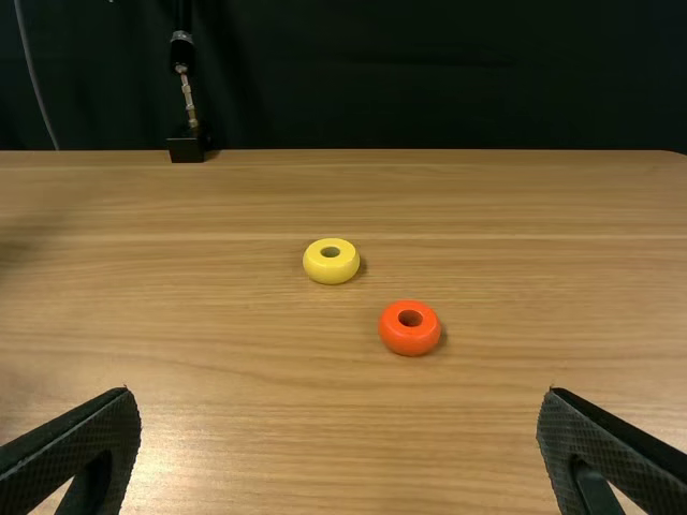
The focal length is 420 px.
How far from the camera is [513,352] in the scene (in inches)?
11.53

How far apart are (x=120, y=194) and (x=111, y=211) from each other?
43 mm

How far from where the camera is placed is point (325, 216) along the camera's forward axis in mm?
451

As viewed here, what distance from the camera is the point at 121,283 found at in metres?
0.362

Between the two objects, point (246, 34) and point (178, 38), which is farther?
point (246, 34)

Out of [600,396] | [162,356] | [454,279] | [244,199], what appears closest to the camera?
[600,396]

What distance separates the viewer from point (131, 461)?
92 millimetres

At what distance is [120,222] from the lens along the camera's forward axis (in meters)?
0.447

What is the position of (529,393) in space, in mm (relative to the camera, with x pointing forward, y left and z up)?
(266, -124, -86)

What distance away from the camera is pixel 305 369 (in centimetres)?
28.4

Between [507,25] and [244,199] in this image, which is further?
[507,25]

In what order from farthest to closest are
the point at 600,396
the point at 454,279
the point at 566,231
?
1. the point at 566,231
2. the point at 454,279
3. the point at 600,396

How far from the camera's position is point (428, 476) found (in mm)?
224

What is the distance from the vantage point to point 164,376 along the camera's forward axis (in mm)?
281

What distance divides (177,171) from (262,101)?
218 mm

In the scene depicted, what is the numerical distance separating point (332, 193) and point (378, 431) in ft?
1.002

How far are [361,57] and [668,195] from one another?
452 mm

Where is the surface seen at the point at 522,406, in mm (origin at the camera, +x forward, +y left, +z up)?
(258, -116, -92)

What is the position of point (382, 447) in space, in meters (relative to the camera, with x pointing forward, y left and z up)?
(0.238, -0.026, -0.108)

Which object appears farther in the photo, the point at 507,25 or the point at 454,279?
the point at 507,25

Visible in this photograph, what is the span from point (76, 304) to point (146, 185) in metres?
0.222

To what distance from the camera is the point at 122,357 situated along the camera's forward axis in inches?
11.60

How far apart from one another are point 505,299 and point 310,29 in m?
0.509
